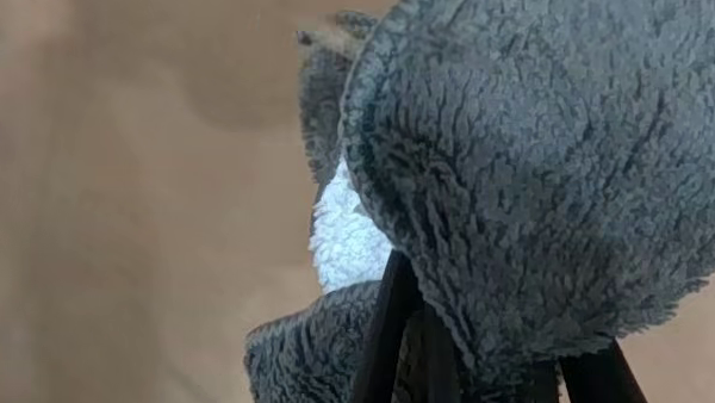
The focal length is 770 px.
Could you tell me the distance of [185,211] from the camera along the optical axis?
1.008ft

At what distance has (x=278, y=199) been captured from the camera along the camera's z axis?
30.4 cm

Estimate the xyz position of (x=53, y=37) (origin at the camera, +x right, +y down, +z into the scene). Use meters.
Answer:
(-0.104, -0.056, 0.278)

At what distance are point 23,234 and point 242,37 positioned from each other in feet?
0.40

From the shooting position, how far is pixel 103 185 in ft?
0.99

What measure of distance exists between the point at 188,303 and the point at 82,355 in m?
0.06

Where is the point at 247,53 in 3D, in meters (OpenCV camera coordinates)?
(-0.038, -0.051, 0.278)

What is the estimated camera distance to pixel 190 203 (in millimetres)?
306

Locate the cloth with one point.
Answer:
[602,137]

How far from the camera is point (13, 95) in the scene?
0.29 metres

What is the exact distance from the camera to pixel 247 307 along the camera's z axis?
12.75 inches

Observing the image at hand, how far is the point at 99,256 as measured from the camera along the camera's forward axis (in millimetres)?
316

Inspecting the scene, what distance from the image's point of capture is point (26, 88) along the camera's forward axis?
28.8 centimetres

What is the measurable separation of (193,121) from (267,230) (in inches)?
2.02

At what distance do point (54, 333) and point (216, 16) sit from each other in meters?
0.15
